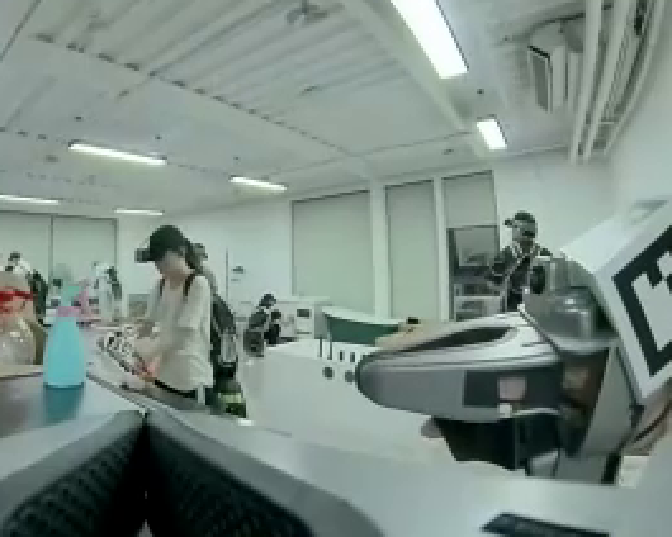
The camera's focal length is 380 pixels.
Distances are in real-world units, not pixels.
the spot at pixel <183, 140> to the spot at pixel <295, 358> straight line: 2.81 m
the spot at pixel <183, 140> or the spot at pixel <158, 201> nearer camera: The spot at pixel <183, 140>
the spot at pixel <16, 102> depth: 2.43 m
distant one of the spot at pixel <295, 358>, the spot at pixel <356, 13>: The spot at pixel <295, 358>
